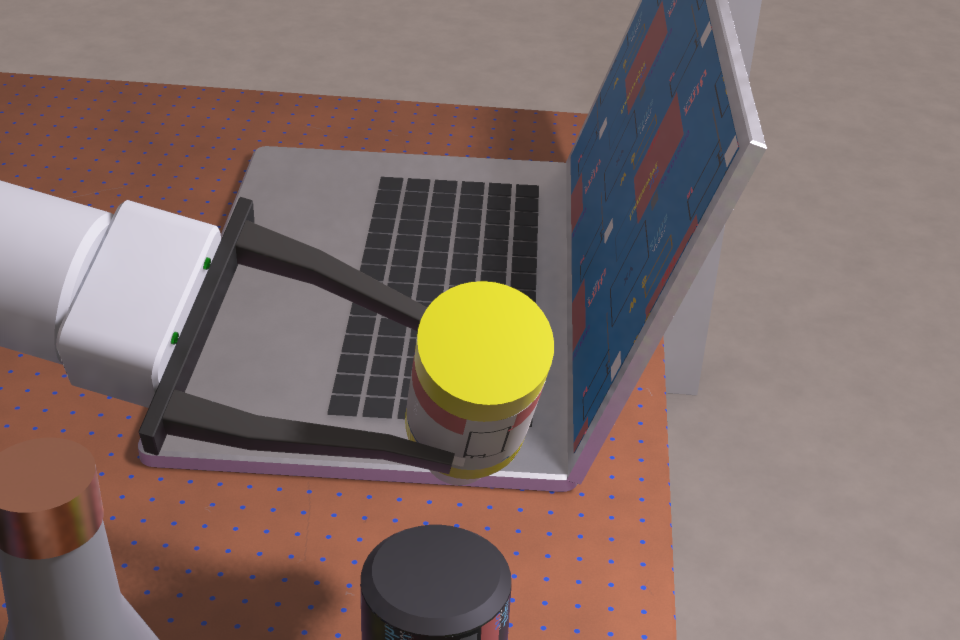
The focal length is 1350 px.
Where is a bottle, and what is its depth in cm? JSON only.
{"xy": [477, 376], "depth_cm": 47.2}
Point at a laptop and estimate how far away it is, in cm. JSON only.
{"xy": [500, 224], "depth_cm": 89.9}
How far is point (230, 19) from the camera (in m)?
3.200
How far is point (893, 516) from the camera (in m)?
1.873
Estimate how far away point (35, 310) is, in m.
0.501
